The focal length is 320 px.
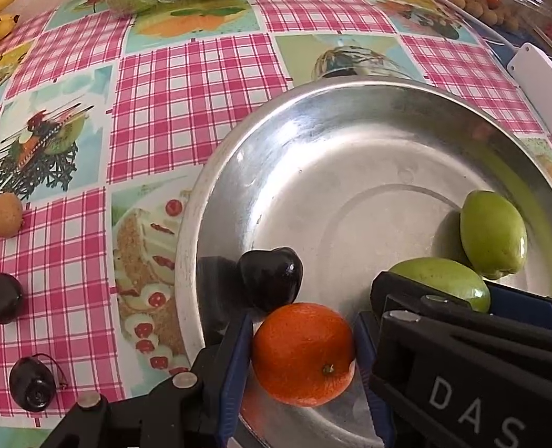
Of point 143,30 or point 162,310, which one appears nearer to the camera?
point 162,310

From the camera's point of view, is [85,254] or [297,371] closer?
[297,371]

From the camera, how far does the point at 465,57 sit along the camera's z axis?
10.17 inches

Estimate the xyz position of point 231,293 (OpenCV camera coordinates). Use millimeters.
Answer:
(-20, 30, 138)

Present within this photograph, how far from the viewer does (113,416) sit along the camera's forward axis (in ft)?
0.20

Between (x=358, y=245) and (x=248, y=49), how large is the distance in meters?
0.17

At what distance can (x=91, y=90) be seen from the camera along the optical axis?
0.20 m

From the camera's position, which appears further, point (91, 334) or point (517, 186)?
point (517, 186)

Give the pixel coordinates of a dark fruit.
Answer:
(3, 298)

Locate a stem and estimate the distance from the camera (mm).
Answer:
[63,370], 128 mm

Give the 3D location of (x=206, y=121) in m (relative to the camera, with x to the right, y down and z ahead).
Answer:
(-0.045, -0.065, 0.196)

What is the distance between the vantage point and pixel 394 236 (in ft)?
0.55

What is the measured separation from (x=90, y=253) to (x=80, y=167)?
61 mm

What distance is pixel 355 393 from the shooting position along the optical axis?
133mm

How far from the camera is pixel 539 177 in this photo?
16.1 centimetres

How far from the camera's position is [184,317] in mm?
113

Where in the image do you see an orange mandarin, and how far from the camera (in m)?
(303, 353), 0.100 m

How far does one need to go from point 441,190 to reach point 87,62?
294mm

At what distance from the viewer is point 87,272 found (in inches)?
5.93

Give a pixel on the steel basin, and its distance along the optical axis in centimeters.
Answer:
[355, 103], 17.8 centimeters

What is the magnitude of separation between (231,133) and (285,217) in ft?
0.17
